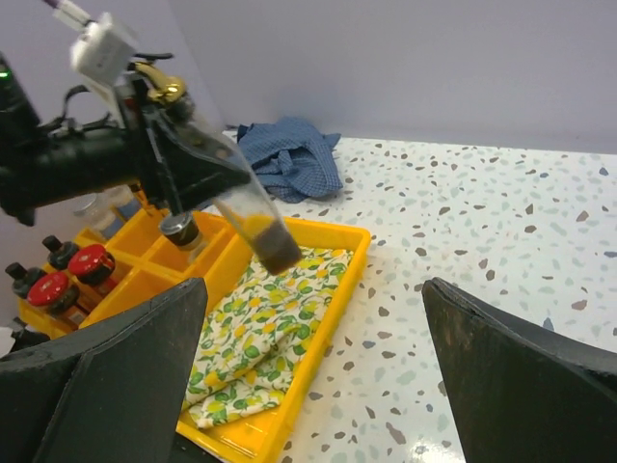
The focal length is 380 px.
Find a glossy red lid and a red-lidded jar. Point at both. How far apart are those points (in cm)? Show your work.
Glossy red lid: pixel (50, 288), depth ≈ 61.4 cm
Red-lidded jar: pixel (93, 264), depth ≈ 62.4 cm
Offset in the image plane ≈ 7.6 cm
Depth offset = 62.4 − 61.4 = 1.0 cm
Total distance = √(offset in the image plane² + depth offset²) = √(7.6² + 1.0²) = 7.7 cm
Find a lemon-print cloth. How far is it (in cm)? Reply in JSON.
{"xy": [255, 337], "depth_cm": 52.8}
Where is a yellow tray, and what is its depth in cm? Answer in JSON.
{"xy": [150, 262], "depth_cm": 67.5}
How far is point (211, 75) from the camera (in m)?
1.046
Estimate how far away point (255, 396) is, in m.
0.524
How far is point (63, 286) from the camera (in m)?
0.617
